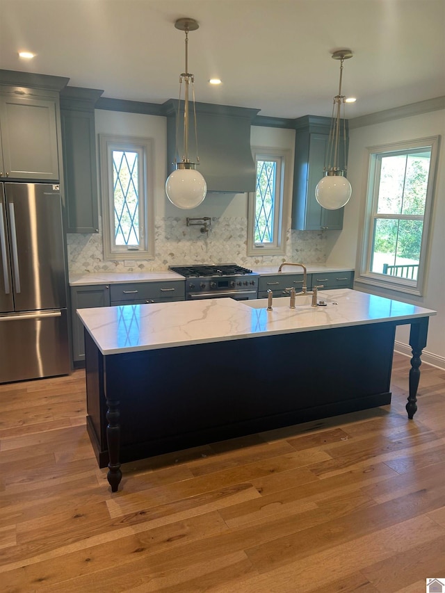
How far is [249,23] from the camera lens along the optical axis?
8.47ft

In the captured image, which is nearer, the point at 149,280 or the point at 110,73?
the point at 110,73

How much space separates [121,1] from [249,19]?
2.38 ft

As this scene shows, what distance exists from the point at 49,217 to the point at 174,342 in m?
2.13

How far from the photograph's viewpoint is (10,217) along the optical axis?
3.63m

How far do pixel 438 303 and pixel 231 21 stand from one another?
129 inches

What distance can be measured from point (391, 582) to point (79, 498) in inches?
62.9

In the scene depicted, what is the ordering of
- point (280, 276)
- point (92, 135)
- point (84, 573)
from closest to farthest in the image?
point (84, 573) → point (92, 135) → point (280, 276)

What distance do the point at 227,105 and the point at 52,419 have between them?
347cm

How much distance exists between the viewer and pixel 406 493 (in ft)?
8.16

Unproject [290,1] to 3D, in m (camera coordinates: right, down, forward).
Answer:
(0.36, -1.57, 2.33)

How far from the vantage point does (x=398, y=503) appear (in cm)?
240

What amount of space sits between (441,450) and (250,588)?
1752 mm

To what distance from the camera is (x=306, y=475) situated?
8.66 feet

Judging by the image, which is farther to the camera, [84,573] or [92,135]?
[92,135]

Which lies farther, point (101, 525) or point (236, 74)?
point (236, 74)

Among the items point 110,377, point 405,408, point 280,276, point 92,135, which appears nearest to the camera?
point 110,377

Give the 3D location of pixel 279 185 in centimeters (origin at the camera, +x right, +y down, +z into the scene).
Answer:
(72, -140, 552)

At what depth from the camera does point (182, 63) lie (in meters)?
3.29

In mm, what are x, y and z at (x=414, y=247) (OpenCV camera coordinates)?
(2078, -535, 4738)

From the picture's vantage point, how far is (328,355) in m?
3.18

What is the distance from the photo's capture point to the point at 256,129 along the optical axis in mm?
5191

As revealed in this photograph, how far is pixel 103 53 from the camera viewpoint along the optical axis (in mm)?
3088
